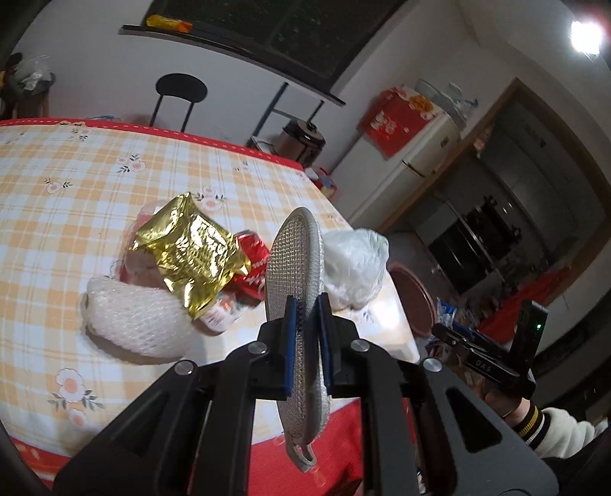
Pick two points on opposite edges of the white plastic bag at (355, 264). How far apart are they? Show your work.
True size: about 14.3 cm
Edge pixels: (355, 230), (357, 308)
Size in the image = sqrt((357 - 355)^2 + (308 - 230)^2) = 78 px
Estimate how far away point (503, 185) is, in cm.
247.9
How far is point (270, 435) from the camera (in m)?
0.207
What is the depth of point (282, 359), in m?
0.075
